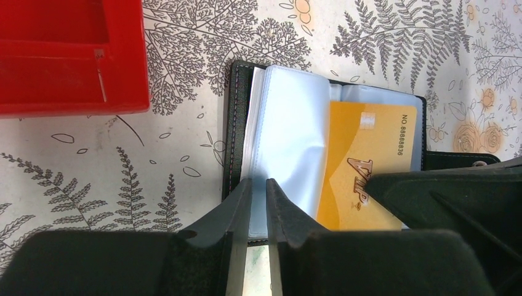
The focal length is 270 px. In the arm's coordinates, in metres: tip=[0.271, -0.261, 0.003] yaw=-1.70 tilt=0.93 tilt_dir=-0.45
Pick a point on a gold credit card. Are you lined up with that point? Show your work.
Gold credit card: pixel (372, 127)
Where the gripper would land, going straight down: (253, 182)
Offset right in the image ~ 0.069 m
Offset up in the image ~ 0.032 m
Image right, in the arm's axes = (cos(yaw), sin(yaw)) = (cos(-1.70), sin(-1.70)) = (-0.129, -0.992)
Image up, in the arm's axes = (-sin(yaw), cos(yaw)) = (0.992, -0.129)
Move = offset right * image right + offset up * image up = 0.069 * (-0.129, -0.992) + 0.032 * (0.992, -0.129) = (0.023, -0.073) m
New position = tip + move = (0.271, -0.261) + (0.023, -0.073) = (0.294, -0.334) m
Distance to move = sqrt(0.023**2 + (-0.073)**2) = 0.077 m
Lined up (within 0.02 m)? 0.077 >= 0.02, so no
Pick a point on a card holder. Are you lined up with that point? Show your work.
Card holder: pixel (436, 160)
Where the gripper would land, going straight down: (253, 182)
Offset right in the image ~ 0.153 m
Offset up in the image ~ 0.010 m
Image right, in the arm's axes = (cos(yaw), sin(yaw)) = (cos(-1.70), sin(-1.70)) = (-0.129, -0.992)
Image up, in the arm's axes = (-sin(yaw), cos(yaw)) = (0.992, -0.129)
Move = offset right * image right + offset up * image up = 0.153 * (-0.129, -0.992) + 0.010 * (0.992, -0.129) = (-0.010, -0.153) m
New position = tip + move = (0.271, -0.261) + (-0.010, -0.153) = (0.261, -0.414) m
Distance to move = sqrt((-0.010)**2 + (-0.153)**2) = 0.153 m
Lined up (within 0.02 m)? 0.153 >= 0.02, so no
